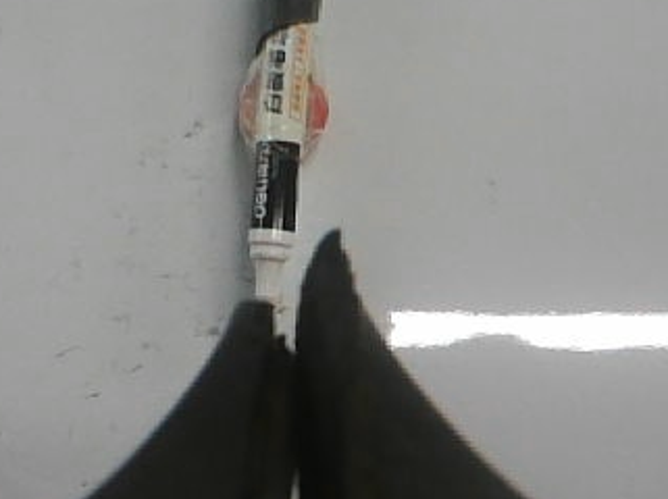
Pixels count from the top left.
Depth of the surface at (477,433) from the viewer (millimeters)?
Its depth is about 334mm.
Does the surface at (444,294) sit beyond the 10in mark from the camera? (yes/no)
Yes.
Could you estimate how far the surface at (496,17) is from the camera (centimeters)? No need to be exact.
About 35cm.
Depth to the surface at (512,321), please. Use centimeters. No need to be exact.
34cm, roughly.
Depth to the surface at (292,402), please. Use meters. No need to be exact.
0.11m or so.
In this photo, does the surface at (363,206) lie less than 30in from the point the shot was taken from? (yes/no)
Yes.
